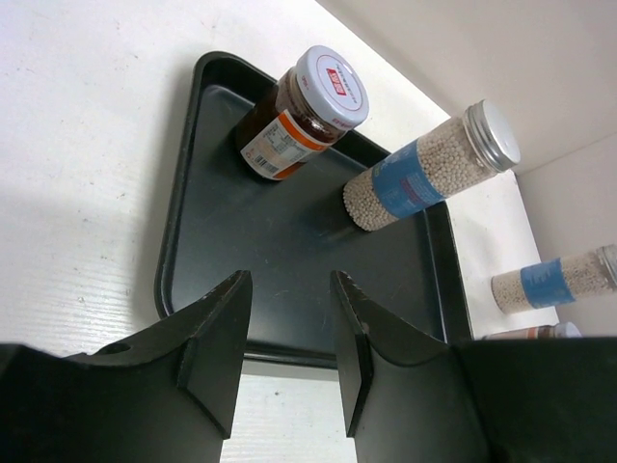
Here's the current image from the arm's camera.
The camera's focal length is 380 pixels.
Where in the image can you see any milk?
I can't see the milk here.
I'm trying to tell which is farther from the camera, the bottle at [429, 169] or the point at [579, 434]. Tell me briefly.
I think the bottle at [429, 169].
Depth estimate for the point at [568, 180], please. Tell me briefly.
It's about 0.789 m away.
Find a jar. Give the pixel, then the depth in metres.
[304, 116], 0.253 m
